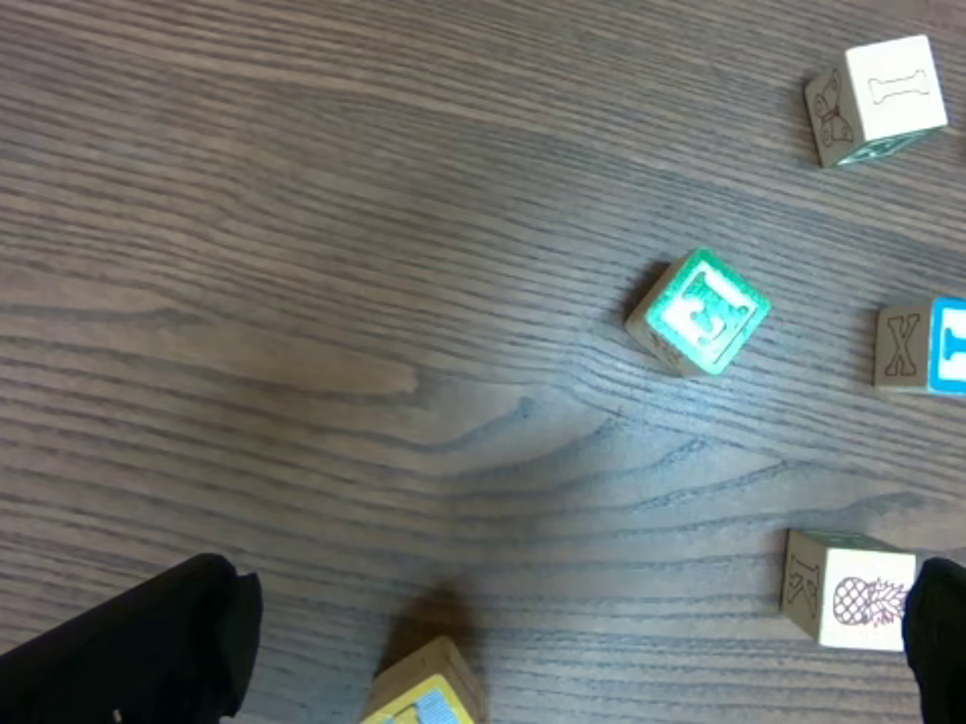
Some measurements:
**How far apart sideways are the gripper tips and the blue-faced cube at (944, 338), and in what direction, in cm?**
12.5 centimeters to the right.

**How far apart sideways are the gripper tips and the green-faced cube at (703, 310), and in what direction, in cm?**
4.5 centimeters to the right.

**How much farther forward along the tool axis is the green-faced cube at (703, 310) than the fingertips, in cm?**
Approximately 11.7 centimeters.

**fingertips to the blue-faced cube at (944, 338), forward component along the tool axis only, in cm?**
Approximately 12.1 centimeters.

